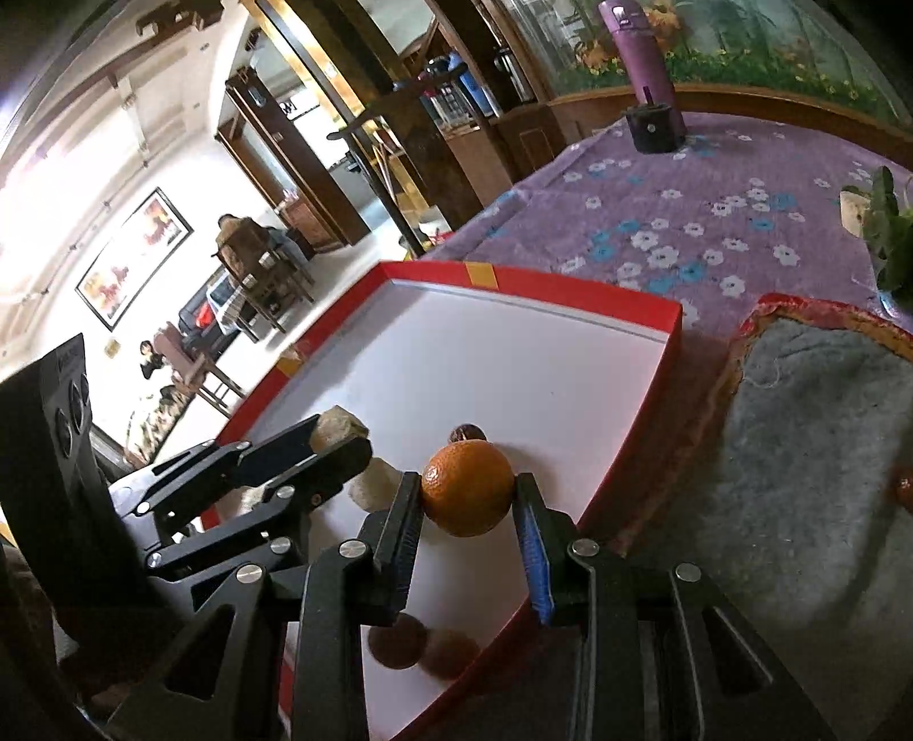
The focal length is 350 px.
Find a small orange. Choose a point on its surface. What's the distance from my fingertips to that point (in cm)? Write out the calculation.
Where the fingertips would meet: at (468, 488), depth: about 12.9 cm
Small orange: at (468, 495), depth: about 10.4 cm
Ahead = object depth - fingertip depth = 10.4 - 12.9 = -2.5 cm
Right of the fingertips: about 0.0 cm
Down from the fingertips: about -0.5 cm
Straight-line distance = sqrt(ahead^2 + right^2 + down^2) = sqrt((-2.5)^2 + 0.0^2 + (-0.5)^2) = 2.5 cm
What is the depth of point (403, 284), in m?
0.303
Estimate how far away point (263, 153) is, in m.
2.997
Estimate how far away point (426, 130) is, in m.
0.797
